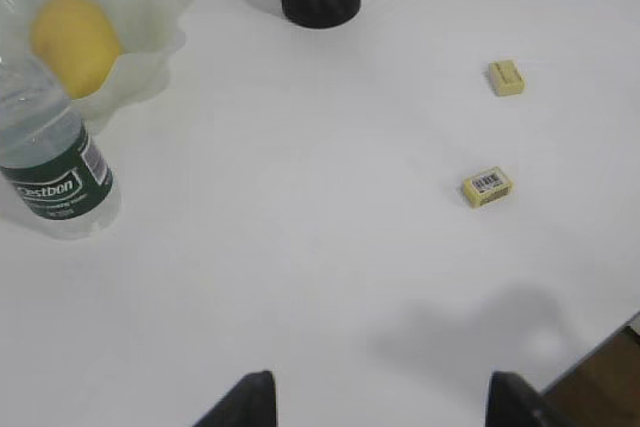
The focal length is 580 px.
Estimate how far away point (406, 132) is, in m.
0.476
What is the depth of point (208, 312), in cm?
38.6
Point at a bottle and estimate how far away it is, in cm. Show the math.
Pixel: (312, 11)
Endpoints: (284, 11), (357, 11)
Span in the image = 357 - 284 = 73 px
Actual span ≈ 6.8 cm
Distance = focal length × actual span / span in the image = 580 × 6.8 / 73 = 54.0 cm
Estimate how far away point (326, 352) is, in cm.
36.9
